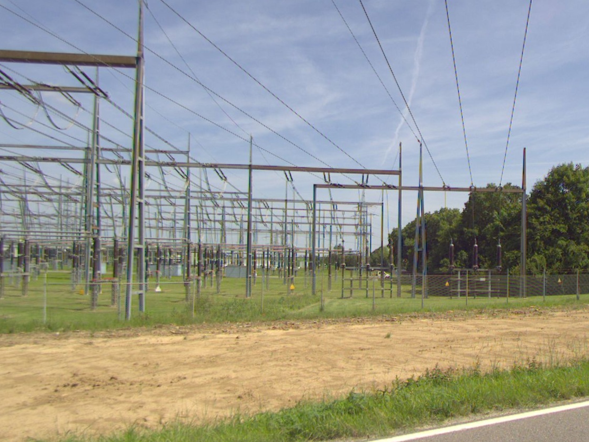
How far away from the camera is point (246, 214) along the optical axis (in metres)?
63.9

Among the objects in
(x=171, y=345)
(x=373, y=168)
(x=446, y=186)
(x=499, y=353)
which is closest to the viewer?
(x=499, y=353)

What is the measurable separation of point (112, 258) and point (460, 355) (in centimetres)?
4405

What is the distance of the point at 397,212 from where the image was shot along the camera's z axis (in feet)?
204

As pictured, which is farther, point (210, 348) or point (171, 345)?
point (171, 345)

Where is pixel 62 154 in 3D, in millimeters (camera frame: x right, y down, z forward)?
(-26291, -7175, 66427)

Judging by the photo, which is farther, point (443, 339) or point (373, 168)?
point (373, 168)

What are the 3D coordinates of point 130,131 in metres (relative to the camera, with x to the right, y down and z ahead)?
(-8.90, -4.73, 31.29)

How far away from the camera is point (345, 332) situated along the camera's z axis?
52.3ft

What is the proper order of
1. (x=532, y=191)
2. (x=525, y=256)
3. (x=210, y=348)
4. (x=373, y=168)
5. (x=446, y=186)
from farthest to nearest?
(x=373, y=168) > (x=532, y=191) > (x=525, y=256) > (x=446, y=186) > (x=210, y=348)

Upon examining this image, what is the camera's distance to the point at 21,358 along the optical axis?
13.0 meters

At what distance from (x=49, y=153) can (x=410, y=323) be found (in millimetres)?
59308

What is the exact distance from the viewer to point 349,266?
140ft

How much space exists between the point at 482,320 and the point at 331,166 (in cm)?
4621

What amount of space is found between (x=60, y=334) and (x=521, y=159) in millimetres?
37889

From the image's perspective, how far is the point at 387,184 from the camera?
144 feet

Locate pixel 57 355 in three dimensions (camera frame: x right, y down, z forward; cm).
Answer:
(-533, 299, 1285)

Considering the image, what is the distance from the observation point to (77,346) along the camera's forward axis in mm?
15145

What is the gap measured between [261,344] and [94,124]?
5975cm

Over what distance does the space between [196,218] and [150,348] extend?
45.3 m

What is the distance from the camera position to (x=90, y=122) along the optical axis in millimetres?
66257

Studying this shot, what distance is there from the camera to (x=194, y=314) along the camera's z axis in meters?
21.5

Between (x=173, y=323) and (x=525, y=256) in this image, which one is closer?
(x=173, y=323)
